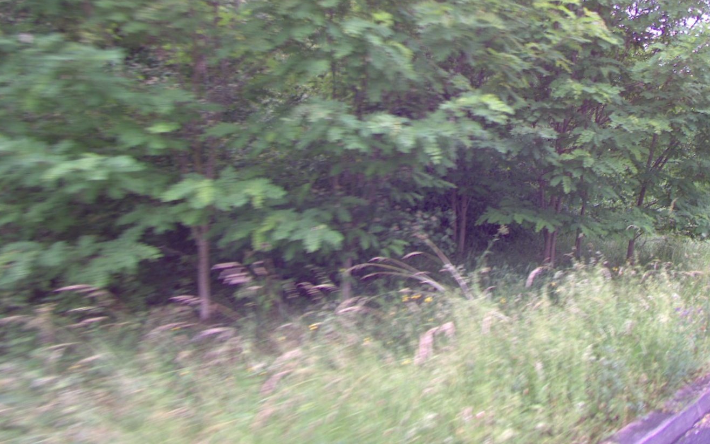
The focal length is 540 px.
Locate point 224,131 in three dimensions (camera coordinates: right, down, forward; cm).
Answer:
(-82, -56, 351)

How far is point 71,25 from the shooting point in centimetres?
337

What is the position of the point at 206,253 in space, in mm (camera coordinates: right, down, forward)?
(-1135, 228, 4333)

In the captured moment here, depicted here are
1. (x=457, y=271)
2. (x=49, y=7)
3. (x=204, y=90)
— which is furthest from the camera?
(x=457, y=271)

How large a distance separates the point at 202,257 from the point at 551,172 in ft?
11.7

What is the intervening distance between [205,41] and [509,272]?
510 centimetres

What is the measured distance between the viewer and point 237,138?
362 cm

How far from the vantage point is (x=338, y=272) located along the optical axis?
259 inches

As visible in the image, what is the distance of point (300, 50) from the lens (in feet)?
10.9

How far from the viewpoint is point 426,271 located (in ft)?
22.7

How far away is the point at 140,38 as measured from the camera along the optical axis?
3.59 m

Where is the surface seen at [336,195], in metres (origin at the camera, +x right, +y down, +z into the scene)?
(-0.17, -0.25, 5.16)

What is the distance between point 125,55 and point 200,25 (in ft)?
1.52

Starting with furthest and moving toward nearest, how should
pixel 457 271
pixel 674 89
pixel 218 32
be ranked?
pixel 457 271
pixel 674 89
pixel 218 32

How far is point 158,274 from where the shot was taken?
4.91 m

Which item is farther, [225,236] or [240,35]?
[225,236]

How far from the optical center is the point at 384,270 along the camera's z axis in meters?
6.82

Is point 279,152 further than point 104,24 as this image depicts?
Yes

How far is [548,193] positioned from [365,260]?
237 centimetres

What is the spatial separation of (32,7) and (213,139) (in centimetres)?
126

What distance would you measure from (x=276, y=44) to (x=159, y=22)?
0.74m

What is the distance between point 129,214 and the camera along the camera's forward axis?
342 cm

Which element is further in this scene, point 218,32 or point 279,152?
point 279,152
